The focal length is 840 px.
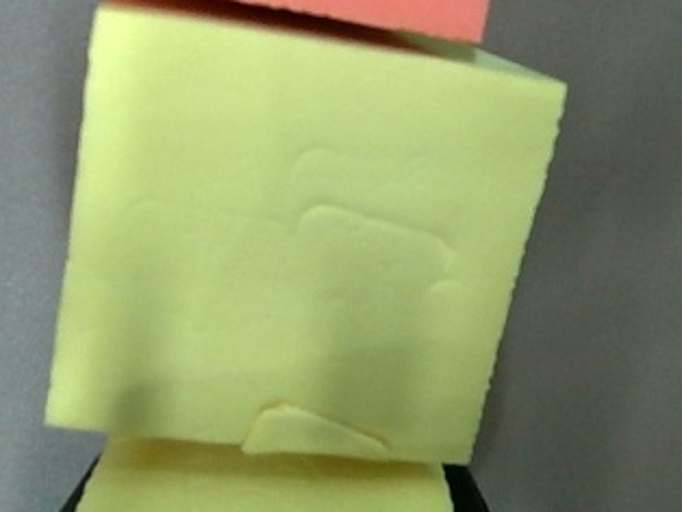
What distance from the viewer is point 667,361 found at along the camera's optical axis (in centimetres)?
19.9

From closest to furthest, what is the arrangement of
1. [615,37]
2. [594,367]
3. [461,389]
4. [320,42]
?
[320,42] < [461,389] < [615,37] < [594,367]

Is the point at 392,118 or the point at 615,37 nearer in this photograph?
the point at 392,118

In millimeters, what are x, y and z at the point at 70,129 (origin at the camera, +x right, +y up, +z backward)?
(-53, 25, -162)

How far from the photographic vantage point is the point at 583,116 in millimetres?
175

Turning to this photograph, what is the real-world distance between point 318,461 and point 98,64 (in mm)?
69

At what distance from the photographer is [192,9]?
0.346 feet

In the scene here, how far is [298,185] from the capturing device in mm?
111

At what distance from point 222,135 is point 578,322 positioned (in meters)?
0.113

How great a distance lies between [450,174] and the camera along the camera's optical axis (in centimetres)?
11.4

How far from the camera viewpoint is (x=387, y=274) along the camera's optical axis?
0.118 meters

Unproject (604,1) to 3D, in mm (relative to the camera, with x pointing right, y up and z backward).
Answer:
(54, 52, -167)

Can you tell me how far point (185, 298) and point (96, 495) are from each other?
1.28 inches

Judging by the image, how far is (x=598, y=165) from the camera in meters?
0.179

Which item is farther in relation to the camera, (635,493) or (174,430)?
(635,493)

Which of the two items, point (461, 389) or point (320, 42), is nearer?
point (320, 42)

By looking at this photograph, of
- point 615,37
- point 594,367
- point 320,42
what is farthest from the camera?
point 594,367

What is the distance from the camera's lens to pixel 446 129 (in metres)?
0.112

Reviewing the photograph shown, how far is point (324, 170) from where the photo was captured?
0.365 ft

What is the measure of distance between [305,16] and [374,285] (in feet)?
0.126

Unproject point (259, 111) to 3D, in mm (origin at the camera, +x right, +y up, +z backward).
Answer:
(-10, 19, -107)

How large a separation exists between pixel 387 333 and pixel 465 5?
0.153ft

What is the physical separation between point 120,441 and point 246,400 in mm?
25
